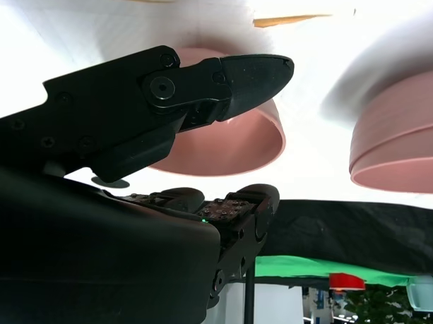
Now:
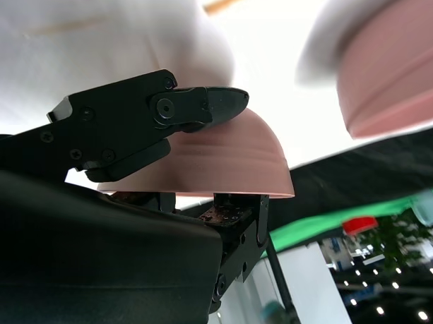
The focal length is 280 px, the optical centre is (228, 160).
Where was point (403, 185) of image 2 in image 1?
[404, 261]
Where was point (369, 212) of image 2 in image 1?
[361, 275]
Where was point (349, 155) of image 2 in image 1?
[359, 211]
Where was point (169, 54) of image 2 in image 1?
[212, 49]
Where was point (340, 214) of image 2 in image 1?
[331, 266]
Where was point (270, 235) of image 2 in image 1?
[256, 259]
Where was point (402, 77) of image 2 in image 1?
[409, 136]
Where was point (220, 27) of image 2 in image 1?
[263, 41]
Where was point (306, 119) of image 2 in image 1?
[321, 155]
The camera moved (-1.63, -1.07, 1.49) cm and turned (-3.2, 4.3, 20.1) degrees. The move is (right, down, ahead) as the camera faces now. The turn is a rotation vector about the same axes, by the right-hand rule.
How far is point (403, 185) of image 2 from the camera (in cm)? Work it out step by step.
Same point in image 1: (404, 261)
Lens distortion: small
With the camera's turn undone = (404, 261) rotated by (3.2, -4.3, -20.1) degrees = (394, 181)
Parallax in x = 394 - 403 = -9 px, too small to triangulate
Depth ≈ 81.0 cm
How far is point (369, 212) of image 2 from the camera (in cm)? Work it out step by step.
Same point in image 1: (361, 275)
Lens distortion: small
With the camera's turn undone = (361, 275) rotated by (3.2, -4.3, -20.1) degrees = (361, 208)
Parallax in x = 361 - 369 = -8 px, too small to triangulate
Depth ≈ 81.6 cm
